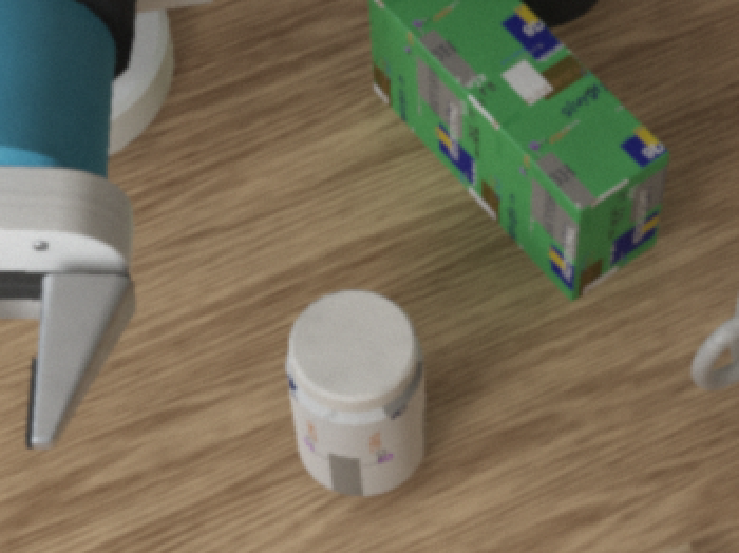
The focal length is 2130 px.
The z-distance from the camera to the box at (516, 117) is 1.04m.
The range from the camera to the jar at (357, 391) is 0.95m.
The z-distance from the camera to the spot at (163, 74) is 1.15m.
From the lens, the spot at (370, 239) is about 1.11m away.
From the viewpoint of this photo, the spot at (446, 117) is 1.09m away.
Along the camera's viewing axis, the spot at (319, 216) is 1.12m out.
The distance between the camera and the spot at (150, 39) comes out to 1.14m.
